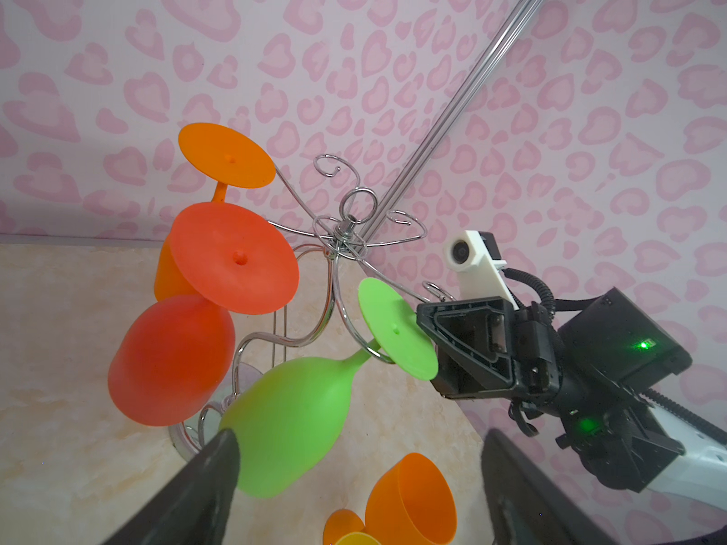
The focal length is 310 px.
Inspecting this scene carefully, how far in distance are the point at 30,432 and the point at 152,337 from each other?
0.250 m

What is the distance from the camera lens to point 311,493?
0.429 meters

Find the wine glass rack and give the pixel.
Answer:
[347, 236]

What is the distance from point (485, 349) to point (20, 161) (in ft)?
1.972

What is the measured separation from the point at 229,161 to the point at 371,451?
495 millimetres

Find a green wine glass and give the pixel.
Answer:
(292, 410)

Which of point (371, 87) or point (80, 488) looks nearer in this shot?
point (80, 488)

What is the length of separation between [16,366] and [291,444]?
0.356 metres

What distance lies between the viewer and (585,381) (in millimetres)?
277

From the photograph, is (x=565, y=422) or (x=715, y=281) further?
(x=715, y=281)

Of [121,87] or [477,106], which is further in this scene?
[477,106]

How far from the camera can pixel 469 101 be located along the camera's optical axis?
800 millimetres

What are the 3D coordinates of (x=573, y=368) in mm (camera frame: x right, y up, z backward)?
(186, -79, -274)

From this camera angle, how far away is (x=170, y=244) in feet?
0.504

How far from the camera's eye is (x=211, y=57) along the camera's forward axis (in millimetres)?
442

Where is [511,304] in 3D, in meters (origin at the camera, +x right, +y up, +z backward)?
(0.123, -0.026, -0.257)

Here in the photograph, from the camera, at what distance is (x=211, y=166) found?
8.61 inches

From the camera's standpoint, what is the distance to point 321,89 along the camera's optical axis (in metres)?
0.577

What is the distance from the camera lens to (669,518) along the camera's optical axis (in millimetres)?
592
